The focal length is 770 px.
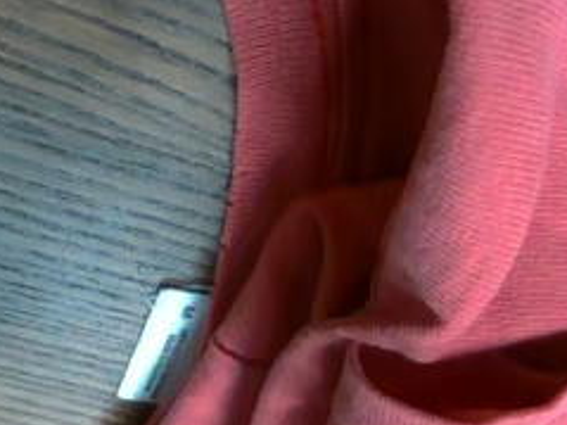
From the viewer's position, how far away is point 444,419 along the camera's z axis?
0.131 meters

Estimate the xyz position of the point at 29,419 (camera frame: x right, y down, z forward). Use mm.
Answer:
(-56, 46, 162)

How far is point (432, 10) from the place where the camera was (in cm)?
12.6

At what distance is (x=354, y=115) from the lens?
0.138m

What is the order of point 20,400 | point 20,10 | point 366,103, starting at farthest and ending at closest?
1. point 20,400
2. point 366,103
3. point 20,10

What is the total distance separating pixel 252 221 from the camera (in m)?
0.146

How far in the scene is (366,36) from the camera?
13.2 cm

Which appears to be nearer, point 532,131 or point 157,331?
point 532,131

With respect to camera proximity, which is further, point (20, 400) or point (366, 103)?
point (20, 400)

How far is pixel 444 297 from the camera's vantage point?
120 millimetres

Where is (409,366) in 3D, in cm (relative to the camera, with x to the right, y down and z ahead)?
(2.0, 2.6, 13.4)

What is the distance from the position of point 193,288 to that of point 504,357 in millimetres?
56

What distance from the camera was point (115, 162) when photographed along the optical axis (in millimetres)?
134

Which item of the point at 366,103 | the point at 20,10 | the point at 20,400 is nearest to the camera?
the point at 20,10

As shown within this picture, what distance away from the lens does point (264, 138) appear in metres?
0.138

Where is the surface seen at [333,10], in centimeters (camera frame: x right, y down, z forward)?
(0.7, -3.1, 12.9)

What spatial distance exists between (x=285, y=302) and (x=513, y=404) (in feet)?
0.136

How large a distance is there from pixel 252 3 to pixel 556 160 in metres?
0.054

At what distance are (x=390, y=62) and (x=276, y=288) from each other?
0.042m

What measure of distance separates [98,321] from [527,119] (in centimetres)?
8.4

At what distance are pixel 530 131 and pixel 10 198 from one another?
0.083m

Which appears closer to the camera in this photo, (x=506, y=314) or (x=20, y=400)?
(x=506, y=314)

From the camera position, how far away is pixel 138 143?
13.3cm
